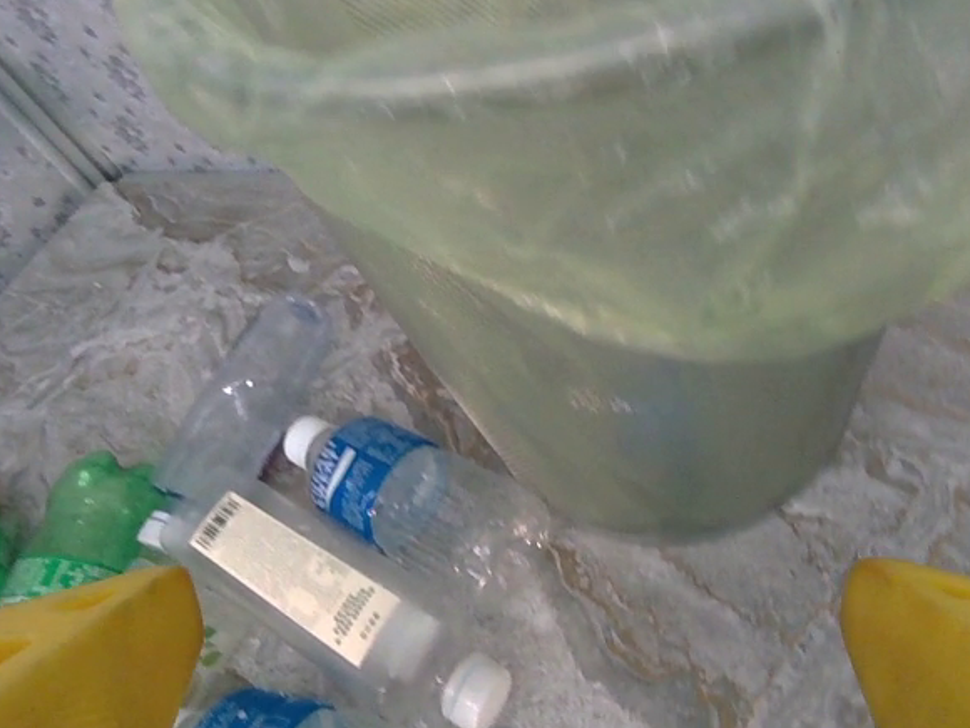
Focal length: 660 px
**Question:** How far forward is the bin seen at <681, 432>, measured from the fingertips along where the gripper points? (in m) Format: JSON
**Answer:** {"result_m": 0.123}

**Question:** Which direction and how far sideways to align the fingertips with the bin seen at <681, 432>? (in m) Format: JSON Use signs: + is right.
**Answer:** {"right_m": 0.057}

